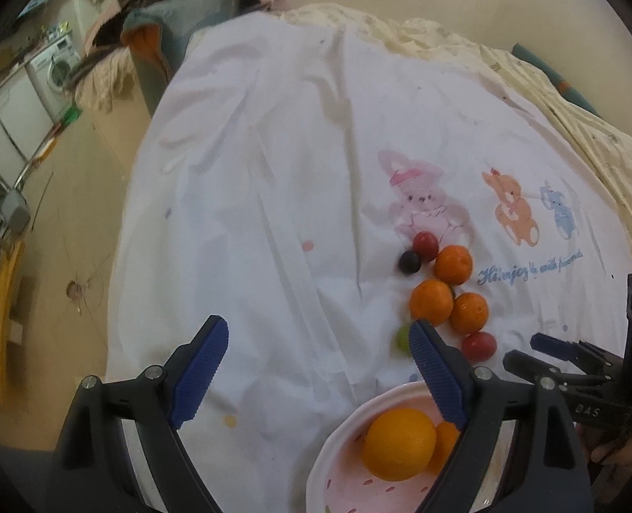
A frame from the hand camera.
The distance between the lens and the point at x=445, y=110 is 38.2 cm.
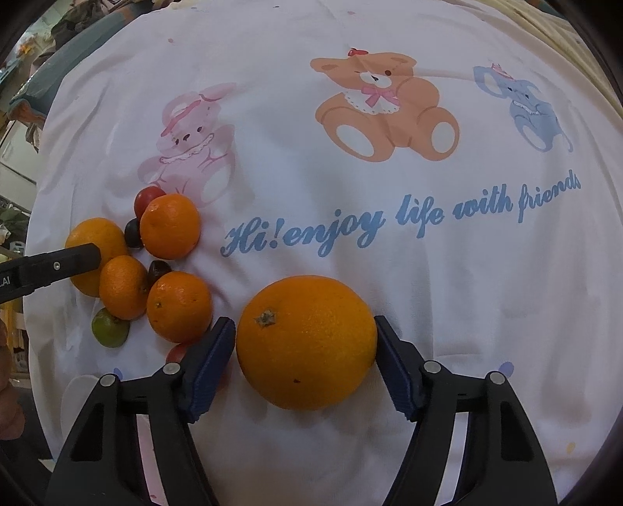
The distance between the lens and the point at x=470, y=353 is 9.8 cm.
